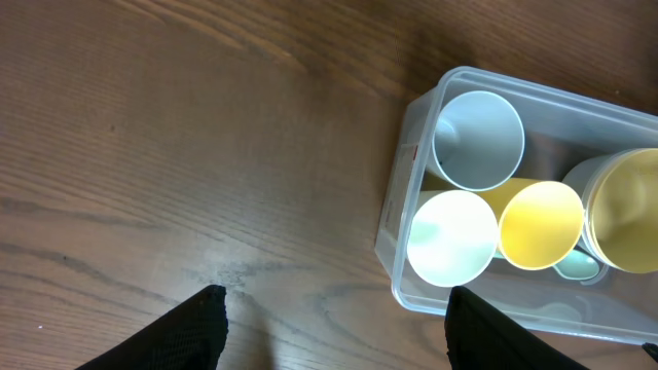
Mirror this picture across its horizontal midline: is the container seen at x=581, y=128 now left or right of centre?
right

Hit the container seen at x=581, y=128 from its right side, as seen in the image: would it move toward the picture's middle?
yes

